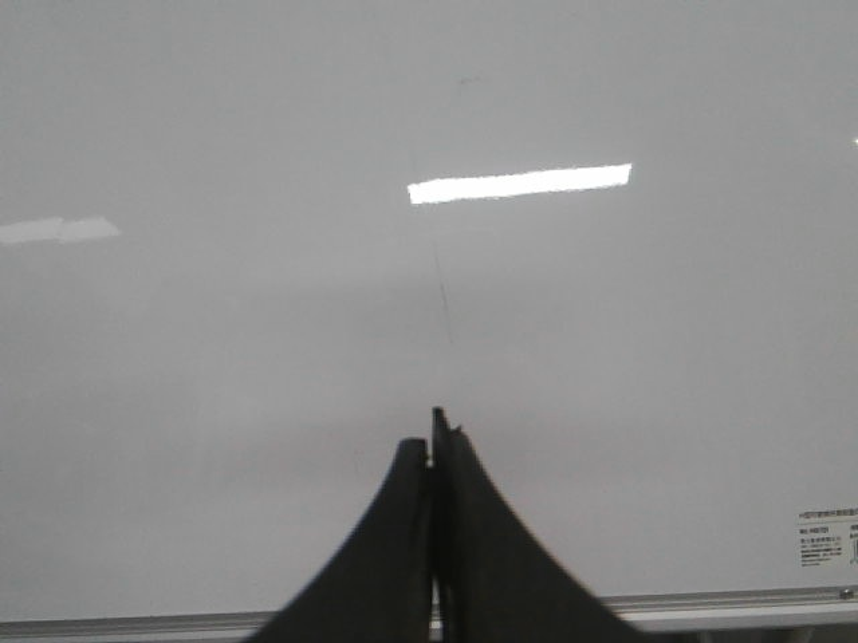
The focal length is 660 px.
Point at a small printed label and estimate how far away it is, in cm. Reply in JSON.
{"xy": [825, 537], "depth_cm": 30.7}
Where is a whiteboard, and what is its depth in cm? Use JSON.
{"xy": [203, 403], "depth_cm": 31.7}
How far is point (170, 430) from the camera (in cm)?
31.9
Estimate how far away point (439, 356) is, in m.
0.309
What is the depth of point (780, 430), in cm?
30.4
